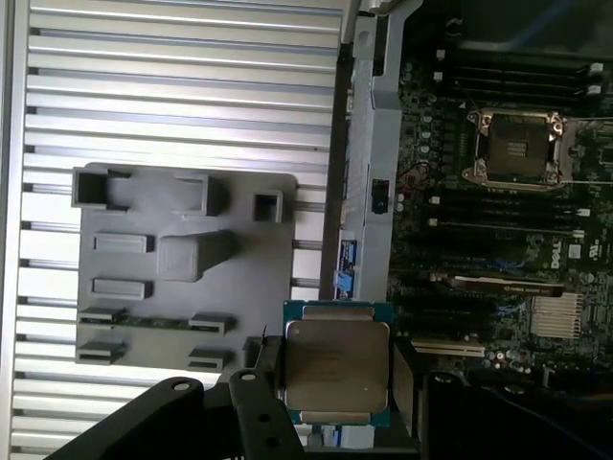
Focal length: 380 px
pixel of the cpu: (x=335, y=362)
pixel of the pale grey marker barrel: Not found
